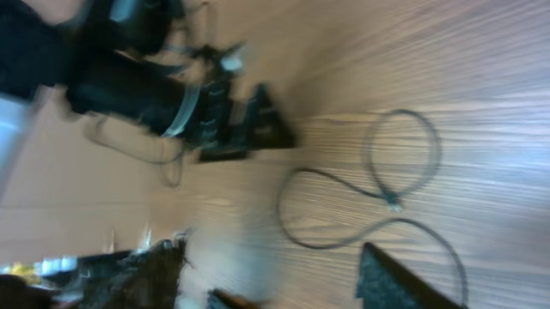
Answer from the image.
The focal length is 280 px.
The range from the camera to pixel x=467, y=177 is 29.9 cm.
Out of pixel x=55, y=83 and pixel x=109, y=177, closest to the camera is pixel x=55, y=83.
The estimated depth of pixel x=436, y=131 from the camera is 32.4 cm.
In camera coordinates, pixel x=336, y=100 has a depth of 42.6 cm.
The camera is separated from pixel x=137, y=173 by 89.4 cm.
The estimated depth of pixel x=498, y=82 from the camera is 28.5 cm.
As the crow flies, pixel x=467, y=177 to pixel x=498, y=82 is 10.2 cm.
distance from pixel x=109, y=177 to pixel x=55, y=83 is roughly 73.6 cm
